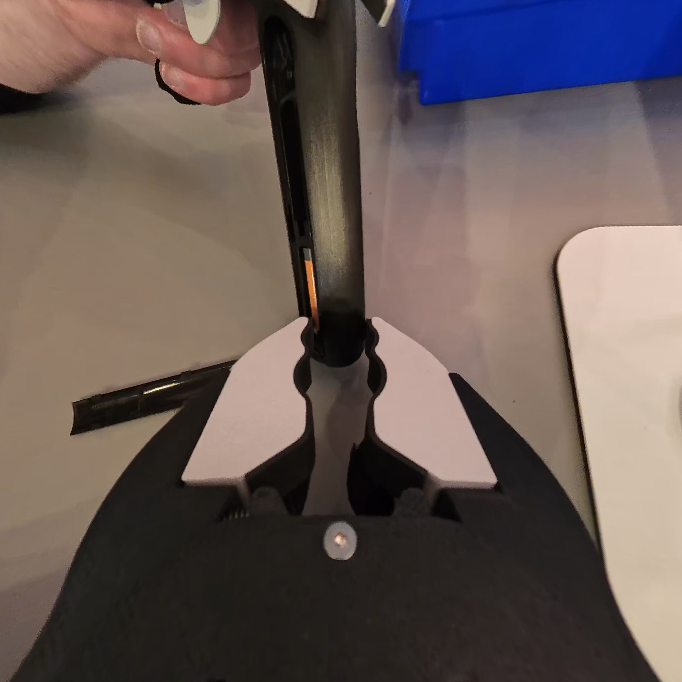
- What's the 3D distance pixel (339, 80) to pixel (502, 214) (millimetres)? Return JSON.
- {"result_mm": 134}
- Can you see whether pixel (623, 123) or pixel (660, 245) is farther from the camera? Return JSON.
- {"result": "pixel (623, 123)"}
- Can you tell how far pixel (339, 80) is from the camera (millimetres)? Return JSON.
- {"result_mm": 94}
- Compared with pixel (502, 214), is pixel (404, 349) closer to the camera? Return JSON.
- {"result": true}
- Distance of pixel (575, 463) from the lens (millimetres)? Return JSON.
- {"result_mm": 139}
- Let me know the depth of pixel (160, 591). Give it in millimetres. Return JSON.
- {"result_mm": 43}
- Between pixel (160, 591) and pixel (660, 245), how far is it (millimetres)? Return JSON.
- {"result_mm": 254}
